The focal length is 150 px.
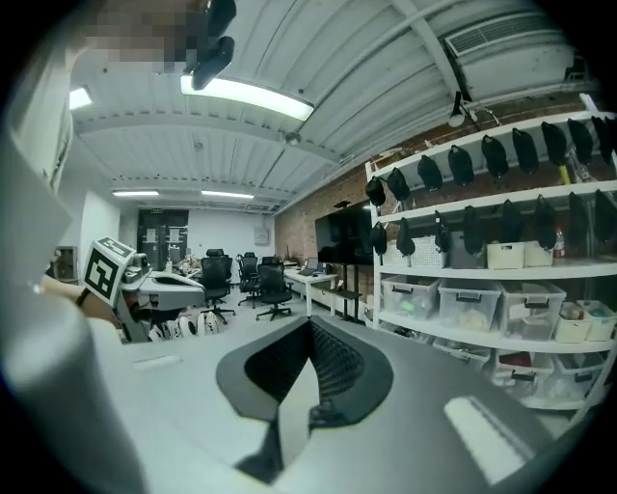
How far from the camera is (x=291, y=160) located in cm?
262.2

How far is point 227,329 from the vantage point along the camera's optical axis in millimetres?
1923

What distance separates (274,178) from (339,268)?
262.0 centimetres

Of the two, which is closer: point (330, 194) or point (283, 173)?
point (330, 194)

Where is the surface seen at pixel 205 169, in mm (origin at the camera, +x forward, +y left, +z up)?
(2552, 2250, 1628)

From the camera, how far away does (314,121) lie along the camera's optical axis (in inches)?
64.06

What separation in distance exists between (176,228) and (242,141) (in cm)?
442.2

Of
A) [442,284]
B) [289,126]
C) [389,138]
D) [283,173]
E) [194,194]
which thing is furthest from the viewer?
[194,194]

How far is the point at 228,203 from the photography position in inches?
180.17

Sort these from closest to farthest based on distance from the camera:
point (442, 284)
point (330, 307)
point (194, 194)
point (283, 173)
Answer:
point (442, 284) → point (330, 307) → point (283, 173) → point (194, 194)

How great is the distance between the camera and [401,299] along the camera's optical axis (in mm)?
1044

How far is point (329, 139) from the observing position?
200.9 cm

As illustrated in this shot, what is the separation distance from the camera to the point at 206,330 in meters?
1.42

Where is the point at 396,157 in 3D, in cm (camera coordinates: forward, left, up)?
(104.7, -76.2, 75.7)

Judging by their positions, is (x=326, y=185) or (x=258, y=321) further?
(x=326, y=185)

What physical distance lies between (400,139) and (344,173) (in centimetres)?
108.0

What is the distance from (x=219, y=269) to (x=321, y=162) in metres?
2.95

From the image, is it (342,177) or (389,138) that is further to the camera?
(342,177)

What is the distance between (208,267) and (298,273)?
1.78 meters

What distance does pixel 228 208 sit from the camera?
4.63m

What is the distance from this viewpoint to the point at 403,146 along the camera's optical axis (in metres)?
1.46

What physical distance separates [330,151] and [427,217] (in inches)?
80.84

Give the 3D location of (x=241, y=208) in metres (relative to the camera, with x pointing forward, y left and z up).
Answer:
(4.782, 2.405, 1.253)
